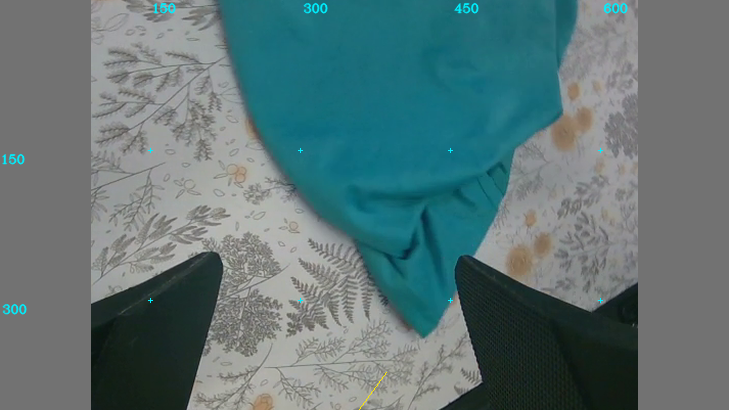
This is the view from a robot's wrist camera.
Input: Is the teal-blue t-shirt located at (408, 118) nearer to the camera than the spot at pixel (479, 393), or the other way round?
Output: The teal-blue t-shirt located at (408, 118).
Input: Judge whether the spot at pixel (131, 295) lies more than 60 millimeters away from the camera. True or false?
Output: True.
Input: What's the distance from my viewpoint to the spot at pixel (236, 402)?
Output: 333 millimeters.
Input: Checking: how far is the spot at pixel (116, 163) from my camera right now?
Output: 291 millimeters.
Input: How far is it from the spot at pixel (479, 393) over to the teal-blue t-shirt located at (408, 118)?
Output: 315 millimeters.
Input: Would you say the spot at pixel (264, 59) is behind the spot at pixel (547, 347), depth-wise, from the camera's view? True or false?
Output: True.
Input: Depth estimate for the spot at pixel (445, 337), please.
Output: 430 millimeters.
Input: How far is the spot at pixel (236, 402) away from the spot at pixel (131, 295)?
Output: 285 millimeters.
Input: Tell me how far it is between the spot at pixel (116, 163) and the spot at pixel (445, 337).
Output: 353 millimeters.
